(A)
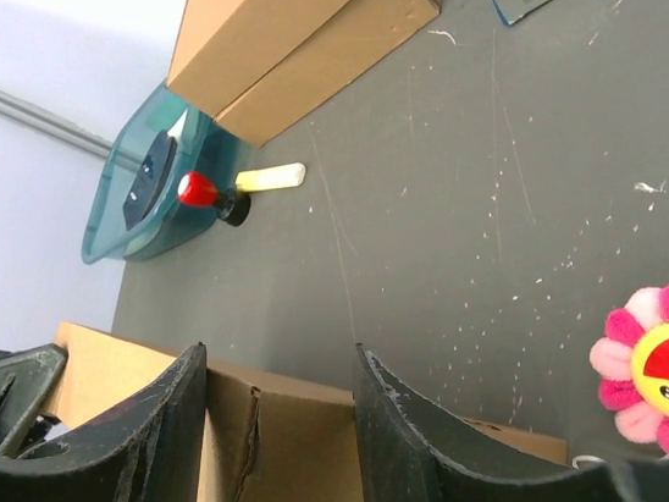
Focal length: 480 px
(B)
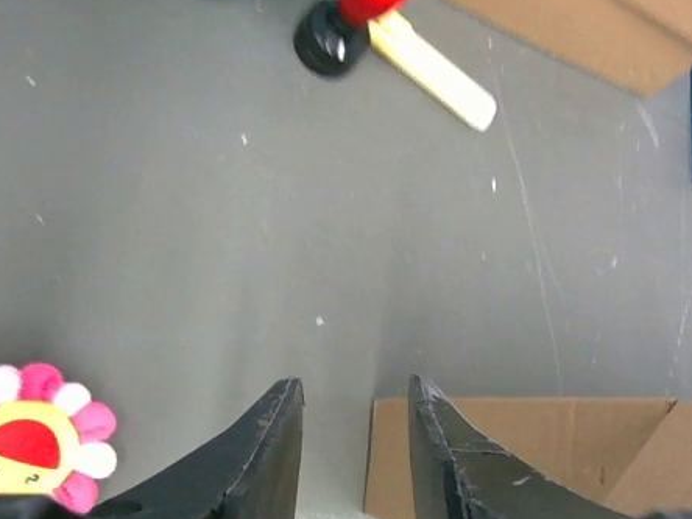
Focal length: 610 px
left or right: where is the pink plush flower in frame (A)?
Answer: right
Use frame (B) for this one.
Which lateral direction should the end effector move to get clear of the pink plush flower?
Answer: right
